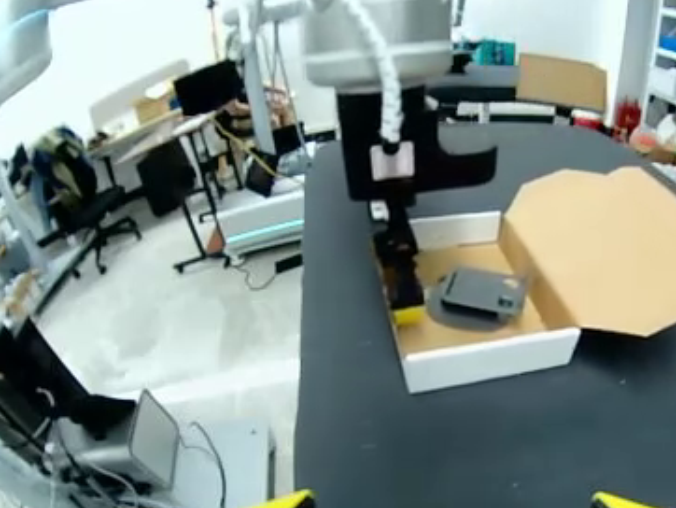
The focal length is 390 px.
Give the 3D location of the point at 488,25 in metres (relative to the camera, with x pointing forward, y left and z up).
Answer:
(2.772, -1.061, 2.033)

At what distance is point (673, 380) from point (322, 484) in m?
0.315

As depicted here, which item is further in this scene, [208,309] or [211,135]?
[211,135]

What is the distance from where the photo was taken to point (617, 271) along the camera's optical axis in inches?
10.84

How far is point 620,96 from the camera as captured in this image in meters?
2.729

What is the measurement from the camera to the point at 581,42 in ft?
8.881

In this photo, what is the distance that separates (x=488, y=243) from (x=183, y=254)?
7.127 ft

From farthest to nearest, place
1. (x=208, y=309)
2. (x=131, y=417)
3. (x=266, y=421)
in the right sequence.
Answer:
(x=208, y=309), (x=266, y=421), (x=131, y=417)

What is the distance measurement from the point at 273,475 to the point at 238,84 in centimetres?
183.4

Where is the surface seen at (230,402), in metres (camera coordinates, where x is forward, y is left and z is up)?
(1.278, 0.400, -0.488)

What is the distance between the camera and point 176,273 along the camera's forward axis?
2130mm

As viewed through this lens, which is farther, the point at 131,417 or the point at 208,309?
the point at 208,309

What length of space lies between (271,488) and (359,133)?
99.8 centimetres

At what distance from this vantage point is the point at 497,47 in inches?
79.33

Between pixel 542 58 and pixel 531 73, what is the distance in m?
0.090

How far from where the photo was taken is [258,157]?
1875 mm

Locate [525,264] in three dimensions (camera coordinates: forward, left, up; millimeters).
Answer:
(359, -185, -5)

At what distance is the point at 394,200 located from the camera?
271 mm

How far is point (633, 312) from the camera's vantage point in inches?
9.50

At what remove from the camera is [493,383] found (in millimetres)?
282

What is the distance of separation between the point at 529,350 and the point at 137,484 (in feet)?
3.678

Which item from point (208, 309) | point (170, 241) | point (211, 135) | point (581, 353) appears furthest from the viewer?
point (211, 135)

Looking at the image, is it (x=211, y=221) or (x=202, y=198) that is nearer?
(x=211, y=221)
